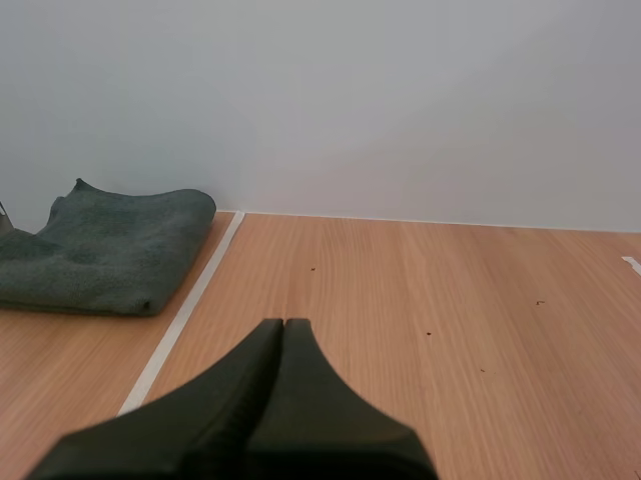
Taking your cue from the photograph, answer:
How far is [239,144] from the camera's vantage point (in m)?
0.457

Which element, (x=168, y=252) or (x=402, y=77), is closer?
(x=168, y=252)

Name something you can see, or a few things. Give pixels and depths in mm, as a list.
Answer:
- towel [106, 251]: 369 mm
- white tape strip [185, 316]: 332 mm

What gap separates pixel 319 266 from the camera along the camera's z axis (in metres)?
0.401

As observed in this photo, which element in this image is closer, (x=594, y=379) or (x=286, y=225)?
(x=594, y=379)

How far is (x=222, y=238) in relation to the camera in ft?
1.463

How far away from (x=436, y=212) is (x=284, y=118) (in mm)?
214

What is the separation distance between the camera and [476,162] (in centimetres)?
44.6

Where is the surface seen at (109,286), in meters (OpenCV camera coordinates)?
(-0.181, 0.041, 0.322)

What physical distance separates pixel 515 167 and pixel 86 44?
49.0cm

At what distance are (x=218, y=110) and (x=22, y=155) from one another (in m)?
0.269

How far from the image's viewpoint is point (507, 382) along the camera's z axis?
0.277 meters

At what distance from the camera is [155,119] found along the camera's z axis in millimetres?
448

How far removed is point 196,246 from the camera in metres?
0.402

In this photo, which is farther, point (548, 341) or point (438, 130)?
point (438, 130)

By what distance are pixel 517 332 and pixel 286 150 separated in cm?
30.6

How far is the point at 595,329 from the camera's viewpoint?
32.6 cm

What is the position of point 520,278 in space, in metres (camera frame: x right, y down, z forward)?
(0.192, 0.041, 0.387)
